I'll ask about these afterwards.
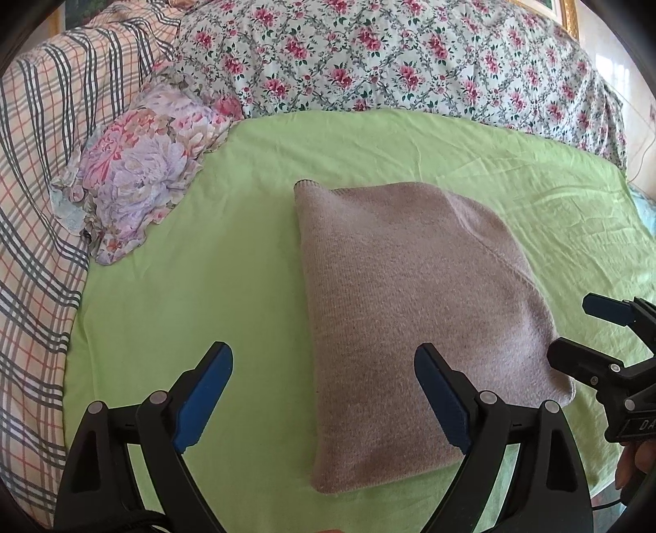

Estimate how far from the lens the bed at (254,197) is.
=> 36 centimeters from the camera.
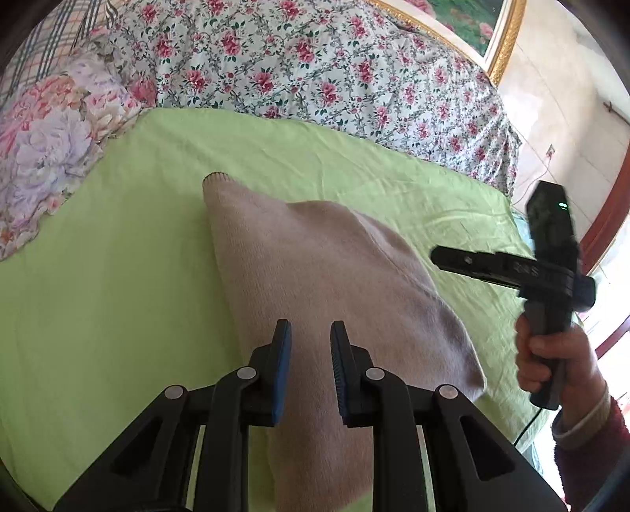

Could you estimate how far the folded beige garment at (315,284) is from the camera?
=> Depth: 20 centimeters.
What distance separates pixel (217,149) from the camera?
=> Close to 36 centimeters.
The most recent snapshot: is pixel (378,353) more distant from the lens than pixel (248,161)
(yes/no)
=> No.
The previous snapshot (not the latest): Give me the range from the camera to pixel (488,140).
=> Close to 41 centimeters.
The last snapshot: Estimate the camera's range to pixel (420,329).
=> Roughly 21 centimeters.
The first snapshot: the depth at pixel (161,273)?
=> Pixel (161,273) sits about 29 centimeters away.
